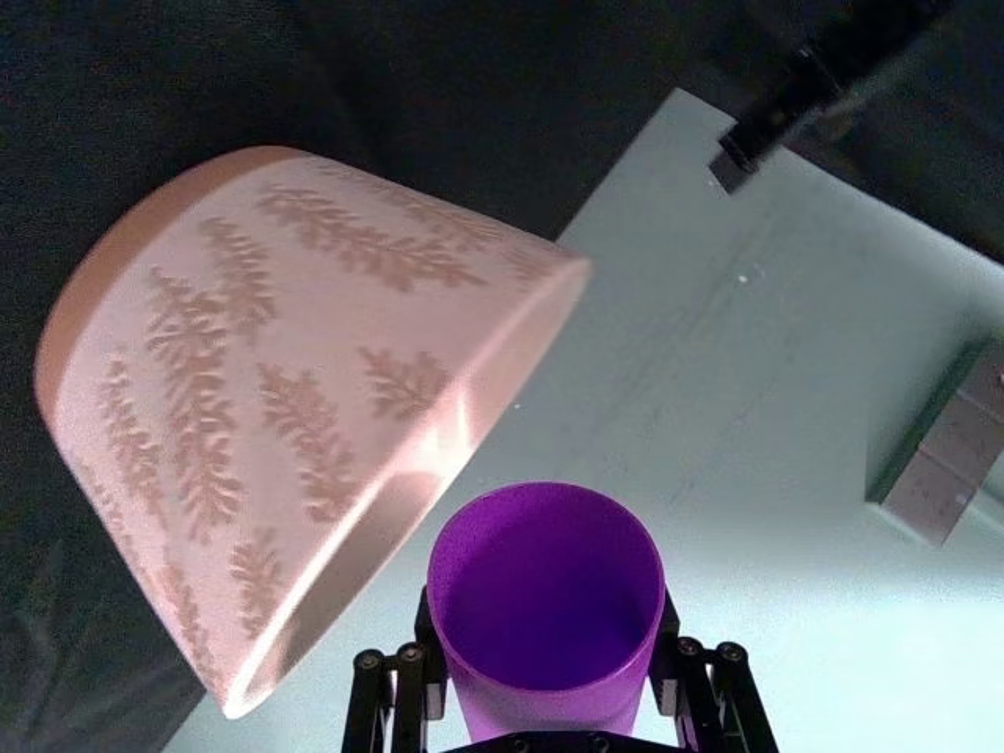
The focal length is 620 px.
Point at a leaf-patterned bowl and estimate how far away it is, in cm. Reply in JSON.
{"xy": [298, 392], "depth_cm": 10.3}
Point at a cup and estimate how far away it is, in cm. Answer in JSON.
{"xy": [546, 604], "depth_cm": 16.5}
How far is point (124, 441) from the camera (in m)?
0.116
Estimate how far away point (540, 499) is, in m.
0.162
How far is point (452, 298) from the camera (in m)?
0.110
